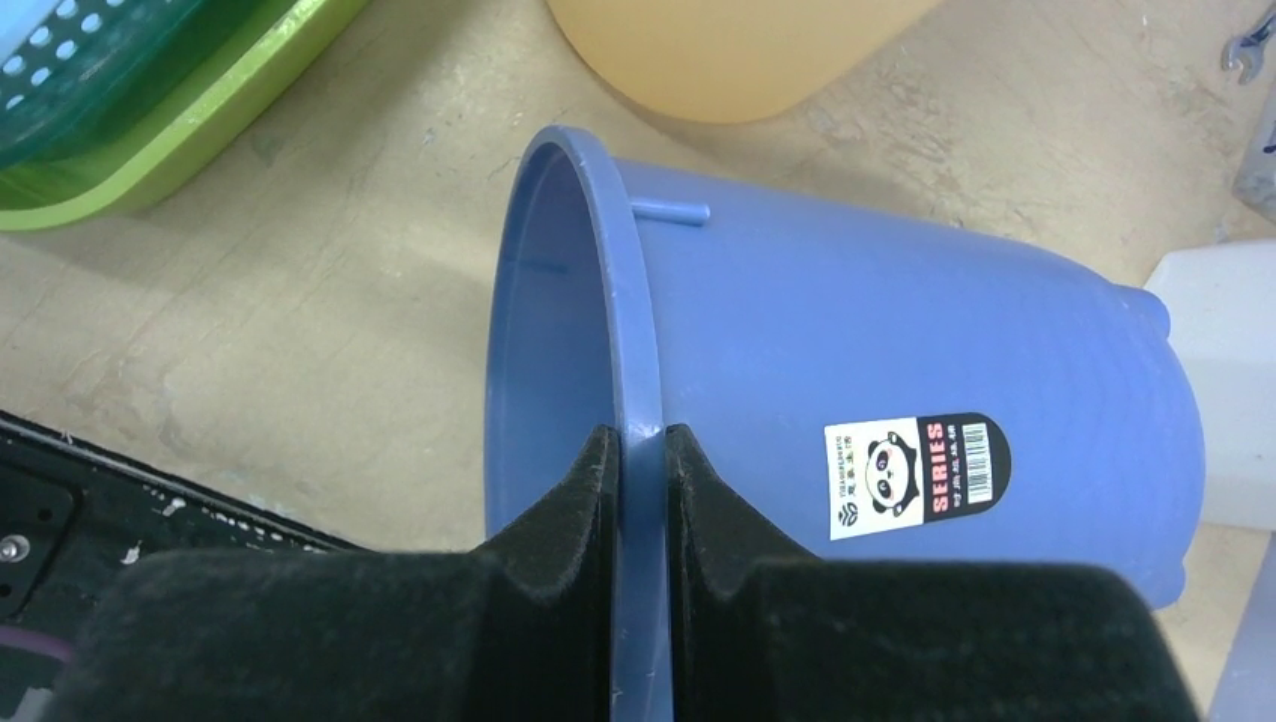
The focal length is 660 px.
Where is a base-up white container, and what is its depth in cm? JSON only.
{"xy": [1212, 282], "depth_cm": 43.9}
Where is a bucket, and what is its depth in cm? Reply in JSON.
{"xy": [888, 357], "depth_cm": 17.2}
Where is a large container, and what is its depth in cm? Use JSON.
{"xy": [720, 60], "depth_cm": 30.7}
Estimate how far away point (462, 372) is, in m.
0.376
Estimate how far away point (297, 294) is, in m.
0.356
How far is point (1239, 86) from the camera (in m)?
0.501
